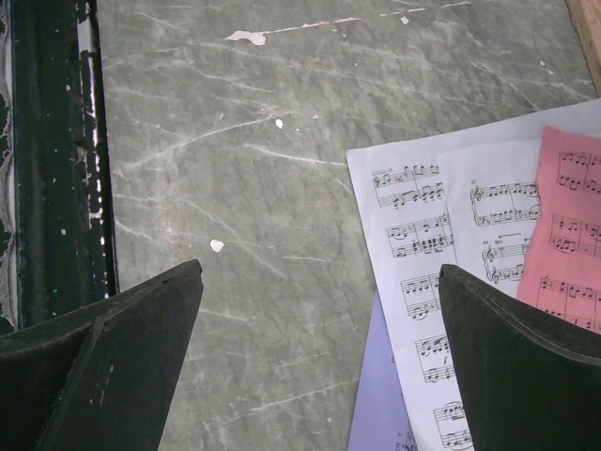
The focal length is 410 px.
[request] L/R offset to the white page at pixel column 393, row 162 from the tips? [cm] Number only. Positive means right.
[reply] +5.2
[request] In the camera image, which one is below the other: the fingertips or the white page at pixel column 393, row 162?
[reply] the fingertips
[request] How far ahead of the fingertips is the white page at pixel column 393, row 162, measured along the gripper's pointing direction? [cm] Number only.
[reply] 15.9
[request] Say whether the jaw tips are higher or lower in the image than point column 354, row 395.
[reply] higher
